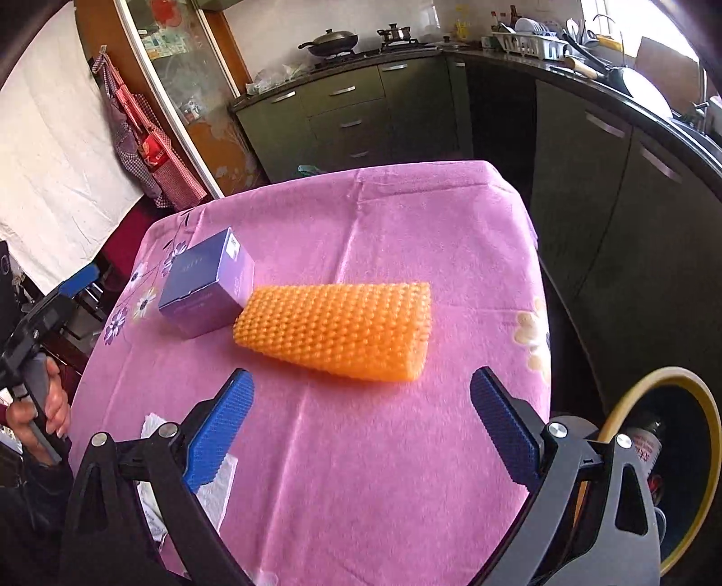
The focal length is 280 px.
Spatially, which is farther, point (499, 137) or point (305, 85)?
point (305, 85)

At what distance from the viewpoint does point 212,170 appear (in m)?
1.119

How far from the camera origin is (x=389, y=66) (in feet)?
3.728

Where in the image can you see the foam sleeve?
(334,331)

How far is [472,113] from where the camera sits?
3.620 feet

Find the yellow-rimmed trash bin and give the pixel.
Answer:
(711, 433)

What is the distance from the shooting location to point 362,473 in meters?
0.142

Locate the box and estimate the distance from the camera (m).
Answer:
(205, 289), 0.203 m

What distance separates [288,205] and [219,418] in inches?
11.46

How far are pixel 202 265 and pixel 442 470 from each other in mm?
243

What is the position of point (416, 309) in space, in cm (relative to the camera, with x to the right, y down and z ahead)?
(3.5, 0.7, 16.4)

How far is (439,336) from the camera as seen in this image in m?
0.183

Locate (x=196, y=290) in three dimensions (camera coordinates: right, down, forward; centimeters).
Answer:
(-13.4, -0.6, 20.3)

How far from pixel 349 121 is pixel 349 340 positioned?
5.399 feet

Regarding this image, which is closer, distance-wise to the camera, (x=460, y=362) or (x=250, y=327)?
(x=460, y=362)

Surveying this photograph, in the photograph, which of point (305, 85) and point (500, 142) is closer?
point (500, 142)

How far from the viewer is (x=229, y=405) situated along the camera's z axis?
0.288 ft

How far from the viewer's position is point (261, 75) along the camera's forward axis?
1.349 metres

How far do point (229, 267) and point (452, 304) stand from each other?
18.6 centimetres

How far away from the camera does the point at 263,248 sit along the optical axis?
0.300 m
